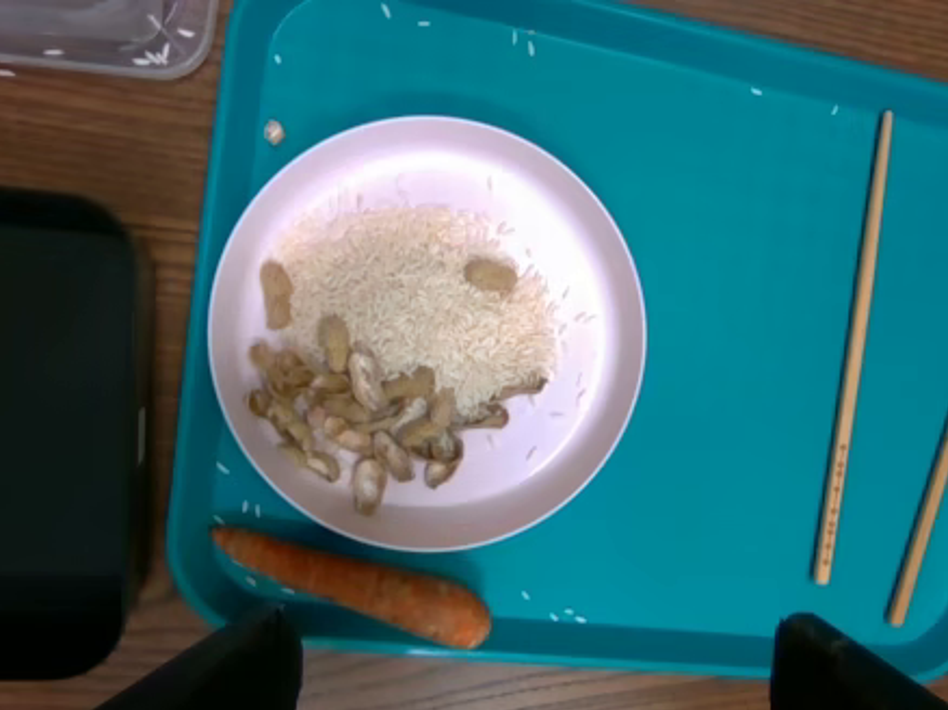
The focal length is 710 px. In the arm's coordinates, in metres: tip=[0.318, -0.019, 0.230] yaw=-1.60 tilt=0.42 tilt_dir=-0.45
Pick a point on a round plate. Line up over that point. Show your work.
Round plate: pixel (418, 161)
Spot straight below the gripper: (446, 433)
Error right in the image ~ -0.011 m
Error up in the image ~ 0.118 m
Image right, in the arm's axes = (cos(yaw), sin(yaw)) = (cos(-1.60), sin(-1.60)) = (-0.029, -1.000)
Image up, in the arm's axes = (-sin(yaw), cos(yaw)) = (1.000, -0.029)
Move = error right * image right + error up * image up = -0.011 * (-0.029, -1.000) + 0.118 * (1.000, -0.029) = (0.118, 0.008) m
New position = tip + move = (0.318, -0.019) + (0.118, 0.008) = (0.436, -0.011) m
Length of the move = sqrt(0.118**2 + 0.008**2) = 0.118 m
Lined up before moving (within 0.02 m)? 0.118 >= 0.02, so no
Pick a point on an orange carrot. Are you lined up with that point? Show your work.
Orange carrot: pixel (423, 605)
Spot straight below the gripper: (446, 433)
Error right in the image ~ -0.011 m
Error up in the image ~ -0.073 m
Image right, in the arm's axes = (cos(yaw), sin(yaw)) = (cos(-1.60), sin(-1.60)) = (-0.029, -1.000)
Image up, in the arm's axes = (-sin(yaw), cos(yaw)) = (1.000, -0.029)
Move = error right * image right + error up * image up = -0.011 * (-0.029, -1.000) + (-0.073) * (1.000, -0.029) = (-0.073, 0.013) m
New position = tip + move = (0.318, -0.019) + (-0.073, 0.013) = (0.245, -0.006) m
Length of the move = sqrt((-0.073)**2 + 0.013**2) = 0.074 m
Lined up (within 0.02 m)? 0.074 >= 0.02, so no
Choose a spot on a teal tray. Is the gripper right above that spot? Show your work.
Teal tray: pixel (706, 122)
Spot straight below the gripper: (446, 433)
Error right in the image ~ 0.125 m
Error up in the image ~ 0.146 m
Image right, in the arm's axes = (cos(yaw), sin(yaw)) = (cos(-1.60), sin(-1.60)) = (-0.029, -1.000)
Image up, in the arm's axes = (-sin(yaw), cos(yaw)) = (1.000, -0.029)
Move = error right * image right + error up * image up = 0.125 * (-0.029, -1.000) + 0.146 * (1.000, -0.029) = (0.142, -0.129) m
New position = tip + move = (0.318, -0.019) + (0.142, -0.129) = (0.460, -0.148) m
Length of the move = sqrt(0.142**2 + (-0.129)**2) = 0.192 m
Lined up (within 0.02 m)? 0.192 >= 0.02, so no
